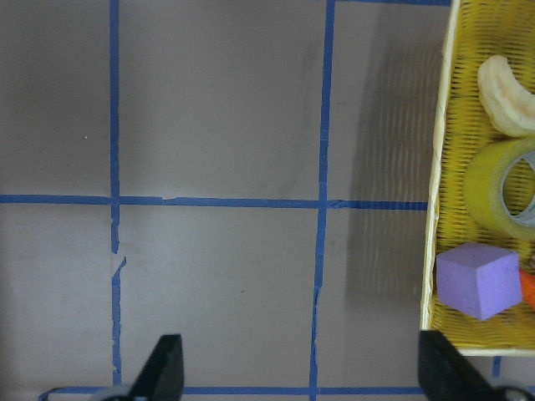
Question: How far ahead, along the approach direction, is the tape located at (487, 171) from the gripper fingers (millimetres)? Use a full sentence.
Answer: For the fingertips to be even with the tape located at (487, 171), the arm must advance 266 millimetres.

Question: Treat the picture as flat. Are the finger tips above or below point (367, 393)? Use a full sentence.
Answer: The finger tips appear above point (367, 393) in the picture.

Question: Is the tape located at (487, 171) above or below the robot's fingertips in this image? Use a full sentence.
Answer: The tape located at (487, 171) appears above the robot's fingertips in the image.

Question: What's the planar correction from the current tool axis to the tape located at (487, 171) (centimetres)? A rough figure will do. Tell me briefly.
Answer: The gripper should go 22 centimetres right and 6 centimetres up.

